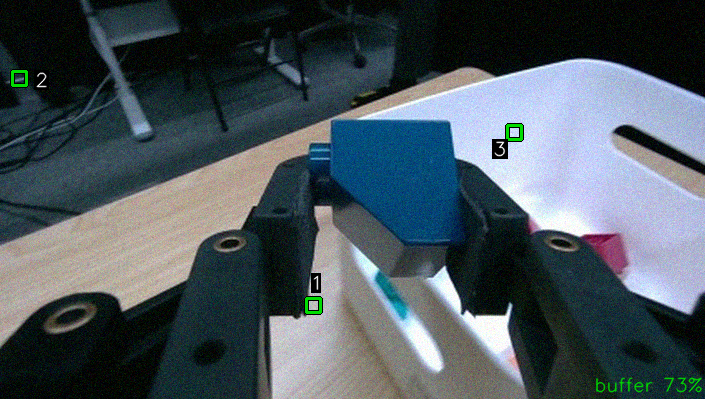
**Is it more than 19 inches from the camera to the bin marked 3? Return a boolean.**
false

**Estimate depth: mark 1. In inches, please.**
approximately 11.6 inches

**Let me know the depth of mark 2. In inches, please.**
approximately 67.3 inches

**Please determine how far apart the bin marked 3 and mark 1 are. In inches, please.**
approximately 9.0 inches

